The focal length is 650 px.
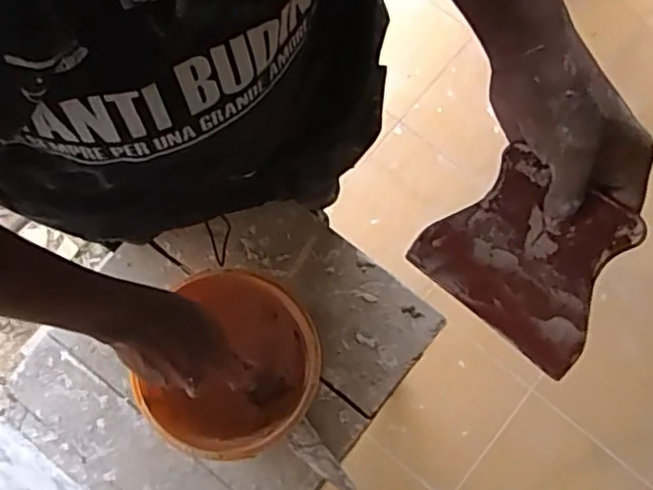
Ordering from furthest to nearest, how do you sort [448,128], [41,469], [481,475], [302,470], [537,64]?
[448,128] → [481,475] → [41,469] → [302,470] → [537,64]

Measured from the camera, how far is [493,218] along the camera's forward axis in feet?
1.34

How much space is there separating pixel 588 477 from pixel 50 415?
1.49 m

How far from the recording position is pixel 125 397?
2.363 feet

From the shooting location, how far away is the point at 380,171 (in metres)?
1.96

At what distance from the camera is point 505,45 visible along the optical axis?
36.8 cm

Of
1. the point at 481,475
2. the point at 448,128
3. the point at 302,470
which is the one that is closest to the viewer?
the point at 302,470

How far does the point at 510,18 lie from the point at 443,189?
1.59 meters

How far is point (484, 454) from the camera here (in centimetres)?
176.3

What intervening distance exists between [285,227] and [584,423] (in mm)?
1345

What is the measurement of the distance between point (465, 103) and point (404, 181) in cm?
29.7

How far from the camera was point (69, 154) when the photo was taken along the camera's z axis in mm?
363

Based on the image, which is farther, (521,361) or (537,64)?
(521,361)

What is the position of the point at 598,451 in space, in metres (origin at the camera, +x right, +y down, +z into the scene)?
(0.731, 0.555, 1.740)

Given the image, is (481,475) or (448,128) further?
(448,128)

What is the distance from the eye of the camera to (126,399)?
2.362 feet

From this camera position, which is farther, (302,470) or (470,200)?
(470,200)

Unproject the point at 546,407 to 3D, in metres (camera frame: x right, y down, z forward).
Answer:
(0.601, 0.444, 1.769)

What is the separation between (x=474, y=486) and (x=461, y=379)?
0.930 ft

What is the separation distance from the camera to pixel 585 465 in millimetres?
1736

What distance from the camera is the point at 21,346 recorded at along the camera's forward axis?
184.2cm

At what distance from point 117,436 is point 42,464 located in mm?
647

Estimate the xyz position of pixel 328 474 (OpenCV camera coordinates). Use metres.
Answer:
(0.002, 0.247, 0.697)
